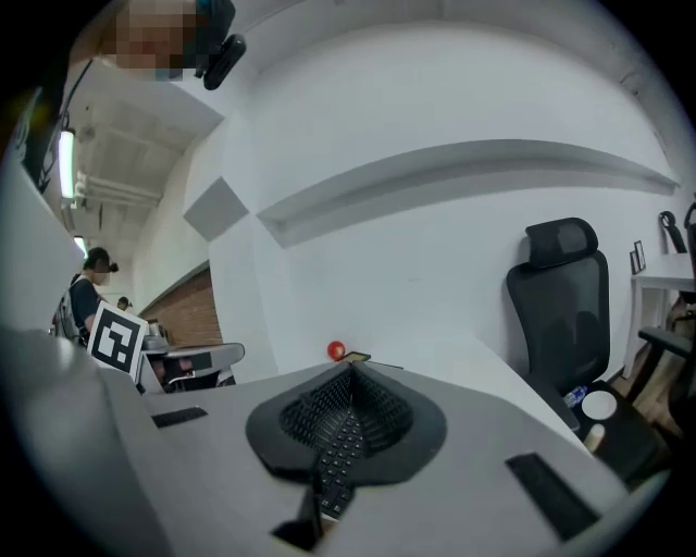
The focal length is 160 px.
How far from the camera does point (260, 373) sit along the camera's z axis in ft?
2.269

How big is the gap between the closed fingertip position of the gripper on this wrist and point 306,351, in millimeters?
830

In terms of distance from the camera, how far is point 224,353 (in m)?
0.168

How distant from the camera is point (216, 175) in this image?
551 mm

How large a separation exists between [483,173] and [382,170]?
0.480 metres

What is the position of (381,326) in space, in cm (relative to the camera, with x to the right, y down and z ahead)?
(14.2, 21.7, 70.7)

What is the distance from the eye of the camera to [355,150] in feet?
1.844

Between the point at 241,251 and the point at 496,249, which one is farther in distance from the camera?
the point at 241,251

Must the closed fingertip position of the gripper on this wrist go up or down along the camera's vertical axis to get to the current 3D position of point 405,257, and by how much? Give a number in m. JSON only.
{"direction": "up", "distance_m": 0.142}

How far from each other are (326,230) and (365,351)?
612 mm

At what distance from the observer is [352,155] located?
565mm

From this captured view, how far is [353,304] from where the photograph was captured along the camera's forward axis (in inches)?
29.32

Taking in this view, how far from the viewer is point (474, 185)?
1.865 ft

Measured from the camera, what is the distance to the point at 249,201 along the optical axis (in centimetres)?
68.9

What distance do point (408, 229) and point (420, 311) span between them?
1.168 feet

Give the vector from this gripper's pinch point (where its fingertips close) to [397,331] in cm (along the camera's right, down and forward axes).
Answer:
(21.8, 17.9, 57.9)

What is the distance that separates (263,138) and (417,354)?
137.0 cm

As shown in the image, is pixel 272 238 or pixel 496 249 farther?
pixel 272 238

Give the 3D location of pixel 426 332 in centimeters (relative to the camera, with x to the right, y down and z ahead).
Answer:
(33.2, 23.2, 64.7)

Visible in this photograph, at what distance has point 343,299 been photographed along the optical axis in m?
0.760

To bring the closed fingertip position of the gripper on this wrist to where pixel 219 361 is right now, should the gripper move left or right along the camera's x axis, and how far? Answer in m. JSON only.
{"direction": "left", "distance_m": 0.154}

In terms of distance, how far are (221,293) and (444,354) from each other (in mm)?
1153

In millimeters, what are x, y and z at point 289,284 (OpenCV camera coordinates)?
(-318, 34, 851)

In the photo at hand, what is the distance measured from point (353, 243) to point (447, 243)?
1.334 ft
